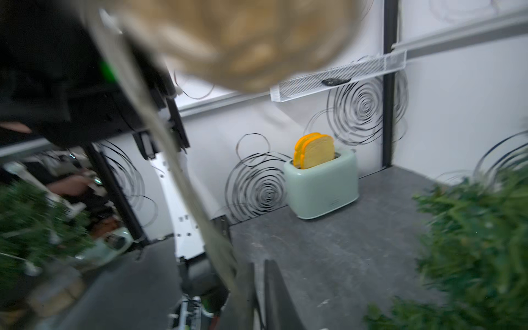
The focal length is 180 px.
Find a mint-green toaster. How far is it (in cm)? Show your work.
Location: (321, 188)
Edge pixels: (286, 193), (357, 175)
Apparent span = sqrt((357 - 286)^2 + (193 - 175)^2) = 73 px
Actual span ≈ 22.4 cm
Depth = focal length * actual span / apparent span = 180 * 22.4 / 73 = 55.2 cm
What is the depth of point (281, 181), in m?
0.730
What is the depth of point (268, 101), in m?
0.631
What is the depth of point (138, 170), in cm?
59.2
